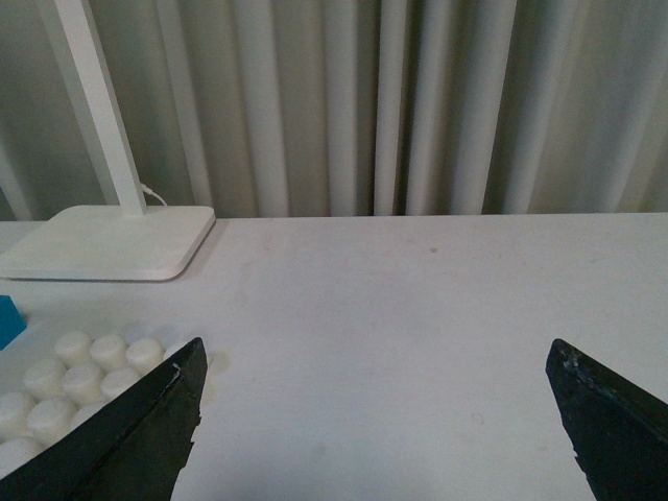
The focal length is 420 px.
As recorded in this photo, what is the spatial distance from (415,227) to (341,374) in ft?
0.877

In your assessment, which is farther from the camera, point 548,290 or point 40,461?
point 548,290

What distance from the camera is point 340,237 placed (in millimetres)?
516

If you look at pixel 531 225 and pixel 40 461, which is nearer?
pixel 40 461

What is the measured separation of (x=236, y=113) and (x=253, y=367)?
0.366m

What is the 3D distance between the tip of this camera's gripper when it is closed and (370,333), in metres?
0.272

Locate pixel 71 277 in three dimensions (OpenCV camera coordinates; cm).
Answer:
(-27.8, 2.3, 43.6)

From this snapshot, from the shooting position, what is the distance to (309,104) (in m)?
0.553

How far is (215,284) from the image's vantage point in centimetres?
43.5

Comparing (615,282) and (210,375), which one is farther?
(615,282)

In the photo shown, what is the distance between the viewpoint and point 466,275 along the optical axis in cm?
44.3

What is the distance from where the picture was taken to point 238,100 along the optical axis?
1.798ft

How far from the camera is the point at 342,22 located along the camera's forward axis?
0.478m

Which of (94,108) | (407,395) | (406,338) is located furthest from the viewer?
(94,108)

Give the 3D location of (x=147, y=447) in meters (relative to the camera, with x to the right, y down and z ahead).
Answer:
(-0.034, 0.034, 0.074)

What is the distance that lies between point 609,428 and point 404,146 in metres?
0.531

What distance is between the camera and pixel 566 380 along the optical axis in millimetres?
92

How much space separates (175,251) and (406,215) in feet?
1.036

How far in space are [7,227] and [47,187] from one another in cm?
9.0

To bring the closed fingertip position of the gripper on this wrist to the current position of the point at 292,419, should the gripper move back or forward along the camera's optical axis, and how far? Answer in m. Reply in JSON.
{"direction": "forward", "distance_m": 0.192}

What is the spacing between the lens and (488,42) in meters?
0.473

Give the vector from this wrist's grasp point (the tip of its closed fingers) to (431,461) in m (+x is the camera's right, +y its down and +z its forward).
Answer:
(0.054, 0.109, 0.163)

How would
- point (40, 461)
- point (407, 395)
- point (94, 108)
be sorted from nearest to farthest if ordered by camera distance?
point (40, 461), point (407, 395), point (94, 108)

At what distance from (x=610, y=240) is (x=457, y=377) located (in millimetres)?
319

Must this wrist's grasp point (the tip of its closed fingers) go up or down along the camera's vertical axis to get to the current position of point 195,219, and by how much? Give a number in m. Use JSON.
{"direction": "up", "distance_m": 0.067}

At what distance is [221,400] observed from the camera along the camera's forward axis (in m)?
0.307

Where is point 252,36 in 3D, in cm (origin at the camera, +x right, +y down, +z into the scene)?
(-9.8, -26.1, 49.0)
